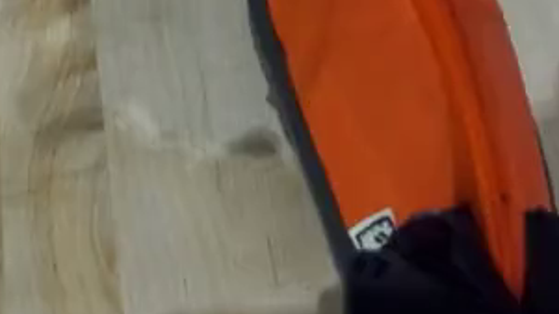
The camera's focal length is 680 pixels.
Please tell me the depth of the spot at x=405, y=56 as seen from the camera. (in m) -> It's about 0.204 m away.
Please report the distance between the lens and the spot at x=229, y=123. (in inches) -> That's 11.7 in.
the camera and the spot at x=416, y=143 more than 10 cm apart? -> yes
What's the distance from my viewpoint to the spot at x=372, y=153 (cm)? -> 21.7 cm, roughly.
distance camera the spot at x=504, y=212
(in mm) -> It's 180 mm away.
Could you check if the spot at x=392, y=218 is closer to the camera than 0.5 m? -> yes
